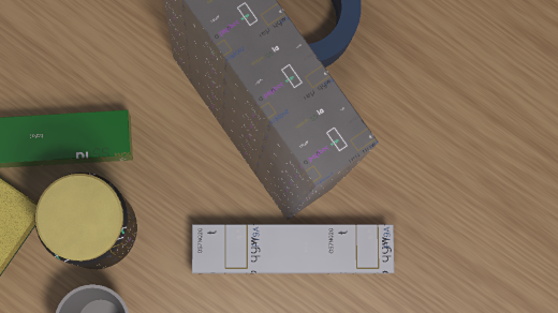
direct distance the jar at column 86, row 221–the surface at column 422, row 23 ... 0.412 m
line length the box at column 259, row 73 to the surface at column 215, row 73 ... 0.111 m
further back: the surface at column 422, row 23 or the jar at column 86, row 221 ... The surface at column 422, row 23
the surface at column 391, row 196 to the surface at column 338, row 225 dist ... 0.075 m
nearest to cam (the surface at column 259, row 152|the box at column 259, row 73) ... The box at column 259, row 73
